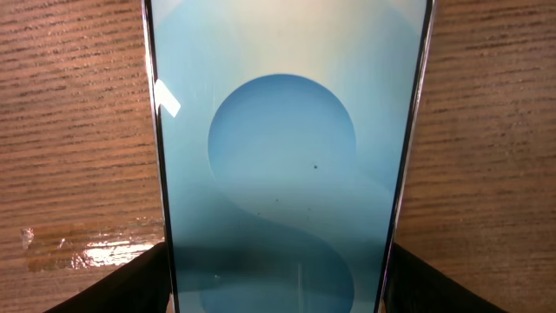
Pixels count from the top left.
Query: depth of the spot at (191,296)
Use millimeters. Leave out the unit.
Result: 96
Query: Say the depth of the spot at (65,260). Use millimeters. Leave out the unit.
Result: 99
Query: How long would a straight line from the spot at (191,296) to the spot at (481,117) be, in millimeters? Leave out the unit.
Result: 110
Query: what is distance of the spot at (358,75) to the camera
Use millimeters. Leave out the unit.
Result: 77
Query: i need the depth for the spot at (214,108)
Use millimeters. Leave out the unit.
Result: 78
Query: Find the distance between the spot at (422,298) and the camera. Use millimeters. Leave out the unit.
Result: 70
